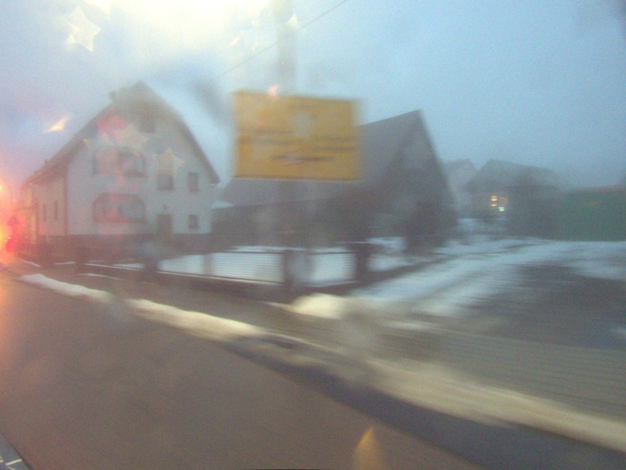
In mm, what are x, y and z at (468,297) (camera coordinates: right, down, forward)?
(3040, 1187, 7832)

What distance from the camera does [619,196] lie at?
56.7 ft

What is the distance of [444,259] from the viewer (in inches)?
463

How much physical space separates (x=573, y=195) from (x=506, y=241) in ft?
14.0

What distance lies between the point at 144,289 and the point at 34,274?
9405mm

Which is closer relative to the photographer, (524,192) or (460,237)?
(460,237)

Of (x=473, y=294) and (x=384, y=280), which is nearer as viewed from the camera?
(x=473, y=294)

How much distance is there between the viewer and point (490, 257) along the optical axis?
486 inches

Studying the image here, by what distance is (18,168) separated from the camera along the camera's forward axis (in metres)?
2.09

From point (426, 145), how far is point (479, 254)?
1070 cm

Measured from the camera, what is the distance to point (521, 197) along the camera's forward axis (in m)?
19.3

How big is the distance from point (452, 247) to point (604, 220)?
882 centimetres

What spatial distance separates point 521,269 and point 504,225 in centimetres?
654

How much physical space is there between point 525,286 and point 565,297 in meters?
1.10

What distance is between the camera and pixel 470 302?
24.5 feet

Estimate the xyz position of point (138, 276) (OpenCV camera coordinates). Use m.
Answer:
(-5.40, 1.25, 11.77)

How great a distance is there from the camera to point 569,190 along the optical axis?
60.6ft

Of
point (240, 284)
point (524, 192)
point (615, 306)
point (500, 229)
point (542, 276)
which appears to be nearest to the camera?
point (615, 306)

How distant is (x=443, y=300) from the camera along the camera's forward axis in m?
7.76

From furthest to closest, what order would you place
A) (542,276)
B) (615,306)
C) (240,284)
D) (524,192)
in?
(524,192) > (542,276) > (240,284) > (615,306)

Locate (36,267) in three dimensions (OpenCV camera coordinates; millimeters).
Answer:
(-14576, 1653, 19804)

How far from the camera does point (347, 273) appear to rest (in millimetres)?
9445

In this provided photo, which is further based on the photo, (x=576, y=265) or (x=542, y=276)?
(x=576, y=265)
